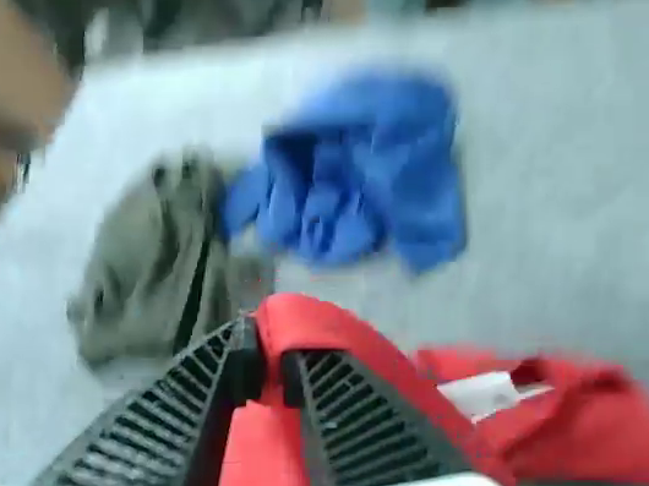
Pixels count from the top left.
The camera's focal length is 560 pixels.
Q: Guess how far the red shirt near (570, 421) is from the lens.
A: 0.299 m
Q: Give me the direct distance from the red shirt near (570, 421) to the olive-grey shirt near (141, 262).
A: 0.299 m
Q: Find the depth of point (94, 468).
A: 0.082 m
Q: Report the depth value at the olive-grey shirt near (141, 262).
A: 0.414 m
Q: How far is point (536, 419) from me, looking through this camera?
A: 0.295 m
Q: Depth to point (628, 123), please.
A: 0.410 m
